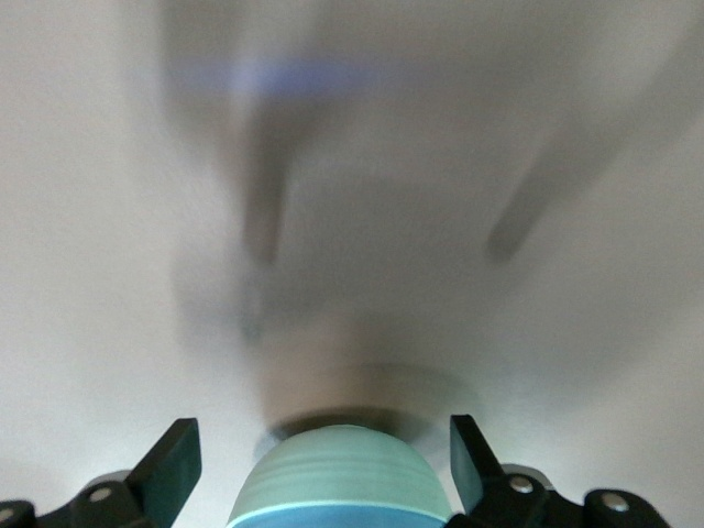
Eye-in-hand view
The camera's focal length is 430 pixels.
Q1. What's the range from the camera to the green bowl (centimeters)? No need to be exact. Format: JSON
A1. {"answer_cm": 18}

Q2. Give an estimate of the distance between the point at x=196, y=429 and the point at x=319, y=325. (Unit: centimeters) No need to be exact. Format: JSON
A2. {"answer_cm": 7}

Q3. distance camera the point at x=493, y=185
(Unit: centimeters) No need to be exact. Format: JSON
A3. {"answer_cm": 15}

